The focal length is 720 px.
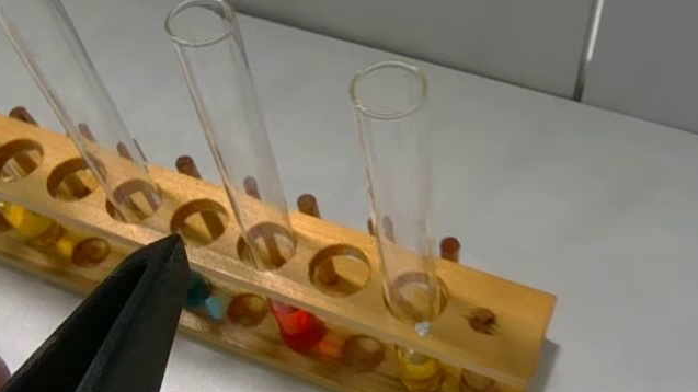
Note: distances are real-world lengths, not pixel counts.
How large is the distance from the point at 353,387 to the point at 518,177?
15.3cm

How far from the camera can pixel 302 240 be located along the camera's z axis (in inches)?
10.53

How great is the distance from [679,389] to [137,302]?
0.903 ft

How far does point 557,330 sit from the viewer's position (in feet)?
1.074

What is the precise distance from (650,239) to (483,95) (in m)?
0.132

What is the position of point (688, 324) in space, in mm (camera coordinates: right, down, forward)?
(161, 60, 322)

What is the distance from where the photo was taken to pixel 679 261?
343mm

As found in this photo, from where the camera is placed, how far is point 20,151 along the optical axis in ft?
1.053

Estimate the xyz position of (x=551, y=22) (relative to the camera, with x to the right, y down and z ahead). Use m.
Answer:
(0.109, -0.093, 0.388)

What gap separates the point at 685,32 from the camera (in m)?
0.353

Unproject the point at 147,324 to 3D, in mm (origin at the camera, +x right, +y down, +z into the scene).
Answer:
(-30, 20, 108)

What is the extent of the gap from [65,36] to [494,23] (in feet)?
0.830

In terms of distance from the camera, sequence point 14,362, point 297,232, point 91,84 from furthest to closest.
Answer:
point 14,362, point 297,232, point 91,84

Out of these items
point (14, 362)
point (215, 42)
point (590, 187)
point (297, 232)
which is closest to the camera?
point (215, 42)

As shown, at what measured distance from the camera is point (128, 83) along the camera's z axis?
46.5cm

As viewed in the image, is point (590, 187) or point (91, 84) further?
point (590, 187)

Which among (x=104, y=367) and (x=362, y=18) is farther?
(x=362, y=18)

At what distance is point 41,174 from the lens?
301 millimetres

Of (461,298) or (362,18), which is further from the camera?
(362,18)

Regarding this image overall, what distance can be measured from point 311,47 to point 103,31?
5.65 inches

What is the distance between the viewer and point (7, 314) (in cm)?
36.6

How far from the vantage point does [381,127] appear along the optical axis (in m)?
0.168

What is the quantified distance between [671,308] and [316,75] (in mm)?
248
